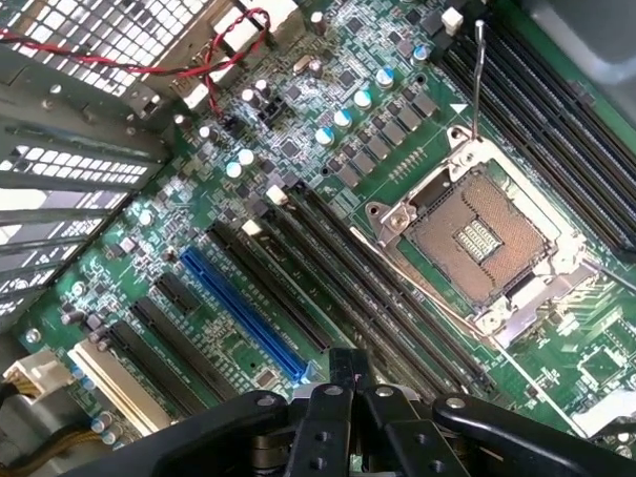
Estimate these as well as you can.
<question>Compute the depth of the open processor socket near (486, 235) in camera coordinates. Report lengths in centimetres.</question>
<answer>21.0</answer>
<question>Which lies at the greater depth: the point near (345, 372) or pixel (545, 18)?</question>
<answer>pixel (545, 18)</answer>
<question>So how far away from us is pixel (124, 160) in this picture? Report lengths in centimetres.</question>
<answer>18.7</answer>
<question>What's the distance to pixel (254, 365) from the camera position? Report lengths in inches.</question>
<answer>9.0</answer>
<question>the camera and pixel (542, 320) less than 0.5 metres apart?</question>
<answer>yes</answer>
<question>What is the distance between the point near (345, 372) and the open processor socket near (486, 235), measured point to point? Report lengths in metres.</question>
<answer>0.119</answer>
